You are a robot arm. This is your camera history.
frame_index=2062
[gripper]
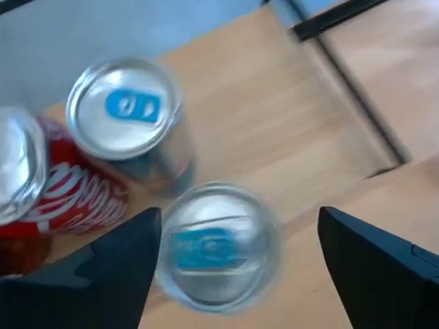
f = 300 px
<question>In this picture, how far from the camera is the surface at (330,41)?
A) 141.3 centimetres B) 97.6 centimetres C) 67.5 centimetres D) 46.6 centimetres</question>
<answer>D) 46.6 centimetres</answer>
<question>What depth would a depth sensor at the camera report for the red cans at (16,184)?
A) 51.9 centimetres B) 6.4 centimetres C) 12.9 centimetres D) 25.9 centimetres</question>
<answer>C) 12.9 centimetres</answer>
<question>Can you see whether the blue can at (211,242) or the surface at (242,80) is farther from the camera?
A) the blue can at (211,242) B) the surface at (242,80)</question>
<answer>B) the surface at (242,80)</answer>
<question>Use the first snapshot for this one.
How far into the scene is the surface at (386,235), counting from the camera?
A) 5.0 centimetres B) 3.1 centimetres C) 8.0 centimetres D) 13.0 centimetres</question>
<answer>C) 8.0 centimetres</answer>
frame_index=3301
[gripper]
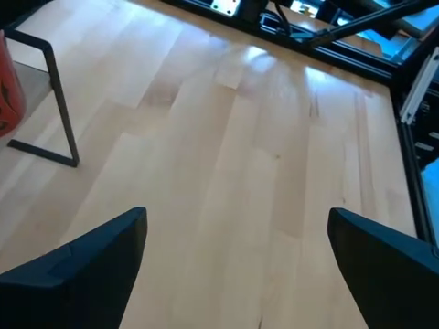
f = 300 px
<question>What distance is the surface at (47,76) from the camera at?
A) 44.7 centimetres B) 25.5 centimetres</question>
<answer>B) 25.5 centimetres</answer>
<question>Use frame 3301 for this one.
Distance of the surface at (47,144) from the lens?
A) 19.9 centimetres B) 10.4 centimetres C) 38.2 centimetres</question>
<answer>C) 38.2 centimetres</answer>
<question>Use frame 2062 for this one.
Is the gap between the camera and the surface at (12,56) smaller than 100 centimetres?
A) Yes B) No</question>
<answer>B) No</answer>
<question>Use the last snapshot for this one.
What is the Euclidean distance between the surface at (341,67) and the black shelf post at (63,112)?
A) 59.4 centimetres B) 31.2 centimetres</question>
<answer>A) 59.4 centimetres</answer>
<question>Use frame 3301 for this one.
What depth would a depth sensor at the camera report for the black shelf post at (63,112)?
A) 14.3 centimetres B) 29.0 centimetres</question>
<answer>B) 29.0 centimetres</answer>
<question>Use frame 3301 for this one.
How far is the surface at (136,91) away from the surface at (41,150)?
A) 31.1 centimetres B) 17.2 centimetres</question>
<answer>B) 17.2 centimetres</answer>
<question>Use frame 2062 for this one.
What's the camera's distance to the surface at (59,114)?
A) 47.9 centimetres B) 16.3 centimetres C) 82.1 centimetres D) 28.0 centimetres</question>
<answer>D) 28.0 centimetres</answer>
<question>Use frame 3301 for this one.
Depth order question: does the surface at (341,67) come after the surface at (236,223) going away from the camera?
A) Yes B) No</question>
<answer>A) Yes</answer>
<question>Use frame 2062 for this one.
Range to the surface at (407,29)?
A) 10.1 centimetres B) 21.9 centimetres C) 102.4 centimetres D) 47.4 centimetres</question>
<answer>D) 47.4 centimetres</answer>
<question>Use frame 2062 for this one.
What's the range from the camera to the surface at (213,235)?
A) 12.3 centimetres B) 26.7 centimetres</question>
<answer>A) 12.3 centimetres</answer>
